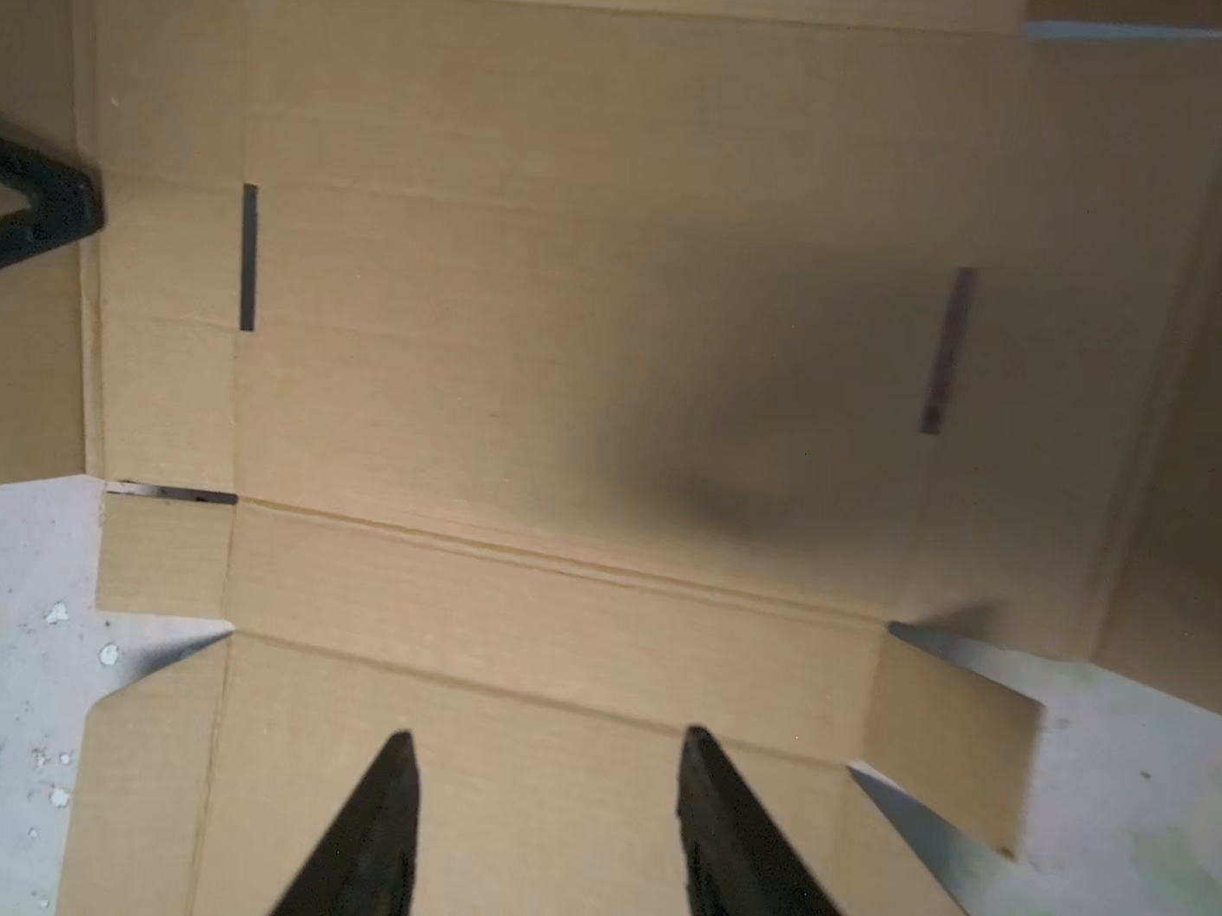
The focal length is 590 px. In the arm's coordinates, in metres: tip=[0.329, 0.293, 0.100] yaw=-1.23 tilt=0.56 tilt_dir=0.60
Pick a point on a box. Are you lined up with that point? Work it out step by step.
Box: at (675, 312)
Going straight down, the gripper lands at: (578, 626)
Error right in the image: about 0.029 m
Error up in the image: about 0.085 m
Image right, in the arm's axes = (cos(yaw), sin(yaw)) = (cos(-1.23), sin(-1.23)) = (0.334, -0.942)
Image up, in the arm's axes = (-sin(yaw), cos(yaw)) = (0.942, 0.334)
Move = error right * image right + error up * image up = 0.029 * (0.334, -0.942) + 0.085 * (0.942, 0.334) = (0.090, 0.001) m
New position = tip + move = (0.329, 0.293) + (0.090, 0.001) = (0.419, 0.294) m
Distance to move = sqrt(0.090^2 + 0.001^2) = 0.090 m
Lined up (within 0.02 m)? 0.090 >= 0.02, so no
